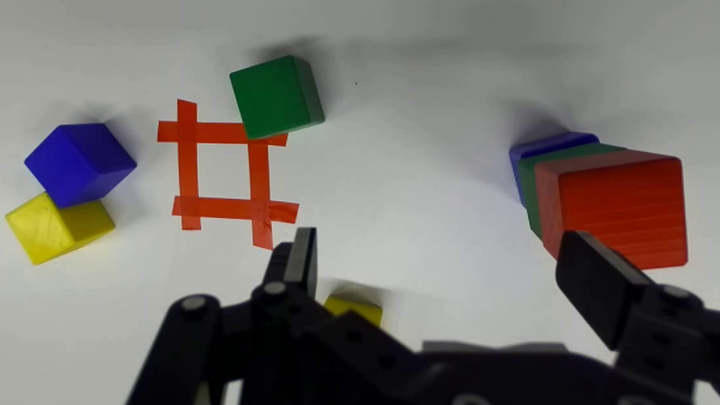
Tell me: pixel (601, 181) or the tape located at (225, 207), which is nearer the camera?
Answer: pixel (601, 181)
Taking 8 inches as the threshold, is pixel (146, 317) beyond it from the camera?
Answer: Yes.
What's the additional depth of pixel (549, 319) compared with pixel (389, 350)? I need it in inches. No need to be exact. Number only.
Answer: 11
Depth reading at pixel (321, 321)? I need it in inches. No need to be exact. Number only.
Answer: 4
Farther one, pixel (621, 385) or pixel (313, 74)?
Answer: pixel (313, 74)
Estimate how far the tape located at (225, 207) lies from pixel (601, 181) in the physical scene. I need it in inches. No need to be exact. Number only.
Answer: 12
